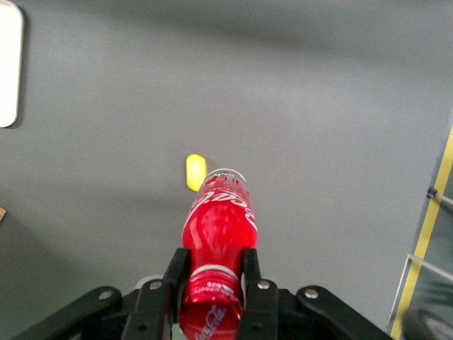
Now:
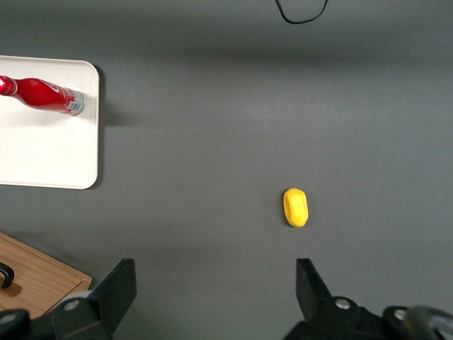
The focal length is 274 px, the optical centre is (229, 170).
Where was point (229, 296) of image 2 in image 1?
[130, 246]
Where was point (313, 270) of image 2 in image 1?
on the gripper
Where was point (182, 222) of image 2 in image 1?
[93, 172]
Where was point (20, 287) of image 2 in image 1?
out of view
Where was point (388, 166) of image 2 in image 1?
[292, 148]
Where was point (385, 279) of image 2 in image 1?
[276, 253]
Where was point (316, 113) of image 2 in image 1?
[229, 87]
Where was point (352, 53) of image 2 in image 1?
[272, 32]
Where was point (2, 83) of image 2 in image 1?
out of view
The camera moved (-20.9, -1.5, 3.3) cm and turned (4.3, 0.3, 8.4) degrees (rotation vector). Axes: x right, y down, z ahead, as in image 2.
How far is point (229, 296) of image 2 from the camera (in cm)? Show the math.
In image 1: (130, 246)
Lens distortion: small
With the camera's turn undone = (130, 246) rotated by (-4.3, -0.3, -8.4) degrees = (140, 283)
Disparity in x = 140 - 229 = -89 px
Pixels from centre = 140 - 229 = -89 px
Depth = (focal length * move right - pixels from centre * move ahead) / disparity = (274 * (-20.9) - (-89) * 3.3) / (-89) = (-5726.6 - (-293.7)) / (-89) = -5432.9 / (-89) = 61.0 cm
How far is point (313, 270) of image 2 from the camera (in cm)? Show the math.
In image 1: it moves with the camera, so can't triangulate
Depth ≈ 12.2 cm
